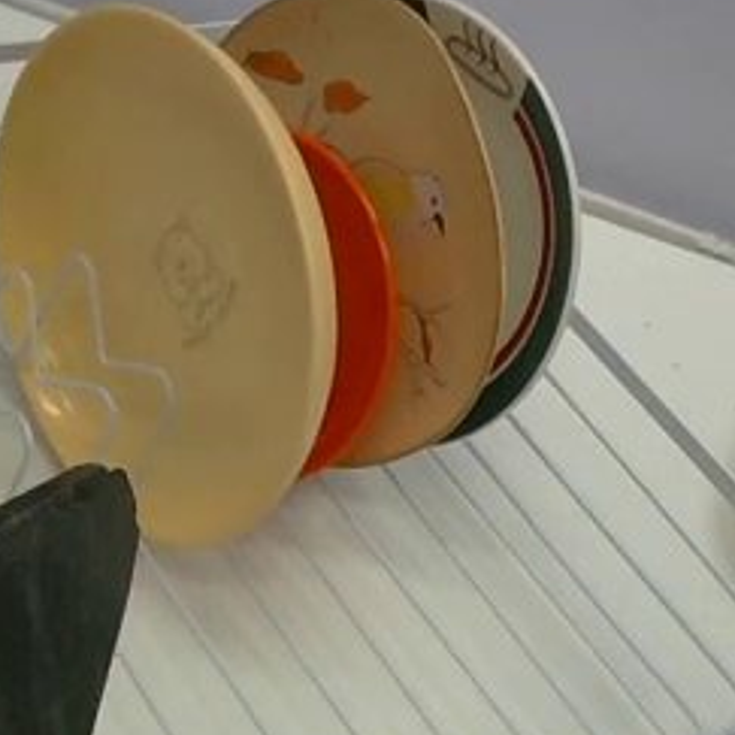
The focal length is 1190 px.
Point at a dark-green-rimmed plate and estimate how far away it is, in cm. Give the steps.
Location: (518, 125)
Endpoints: (477, 12), (524, 394)
Size in pixels = sqrt((524 - 477)^2 + (394 - 12)^2) = 385 px
Physical size ≈ 15.3 cm
Depth = focal length * physical size / size in pixels = 1190 * 15.3 / 385 = 47.3 cm
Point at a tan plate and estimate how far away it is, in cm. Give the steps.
Location: (143, 158)
Endpoints: (104, 7), (226, 538)
Size in pixels = sqrt((226 - 104)^2 + (538 - 7)^2) = 545 px
Physical size ≈ 19.0 cm
Depth = focal length * physical size / size in pixels = 1190 * 19.0 / 545 = 41.5 cm
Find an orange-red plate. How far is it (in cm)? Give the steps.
Location: (364, 270)
Endpoints: (344, 157), (352, 444)
Size in pixels = sqrt((352 - 344)^2 + (444 - 157)^2) = 287 px
Physical size ≈ 11.2 cm
Depth = focal length * physical size / size in pixels = 1190 * 11.2 / 287 = 46.4 cm
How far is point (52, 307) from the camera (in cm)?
46.8
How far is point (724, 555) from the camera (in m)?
0.623
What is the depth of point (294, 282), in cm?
37.5
